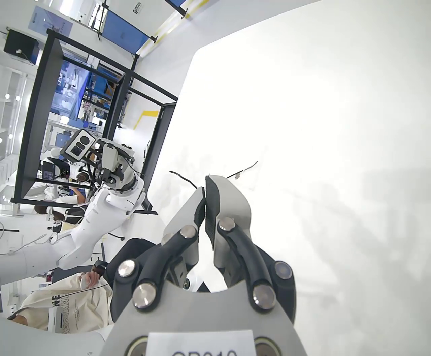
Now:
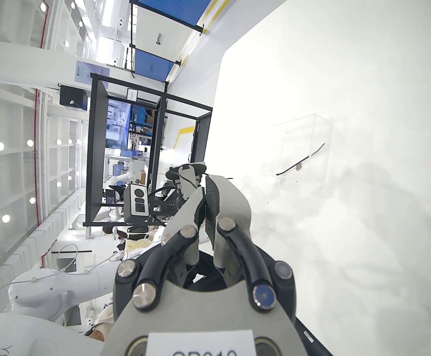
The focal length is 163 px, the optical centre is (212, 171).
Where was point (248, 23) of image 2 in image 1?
[231, 23]
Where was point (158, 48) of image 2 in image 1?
[134, 16]
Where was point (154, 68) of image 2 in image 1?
[125, 36]
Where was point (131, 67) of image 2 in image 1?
[98, 28]
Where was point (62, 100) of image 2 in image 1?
[8, 47]
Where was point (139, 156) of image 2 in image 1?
[92, 129]
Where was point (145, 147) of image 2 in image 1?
[100, 120]
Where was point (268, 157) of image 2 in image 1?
[216, 161]
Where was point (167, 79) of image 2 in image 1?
[138, 52]
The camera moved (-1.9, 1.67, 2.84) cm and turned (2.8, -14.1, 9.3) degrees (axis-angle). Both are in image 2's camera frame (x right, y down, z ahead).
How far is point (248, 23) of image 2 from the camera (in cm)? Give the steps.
Match in image 1: (231, 23)
Lens distortion: too large to triangulate
Depth ≈ 159.6 cm
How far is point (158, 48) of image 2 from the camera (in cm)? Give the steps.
Match in image 1: (134, 16)
Lens distortion: too large to triangulate
Depth ≈ 336.2 cm
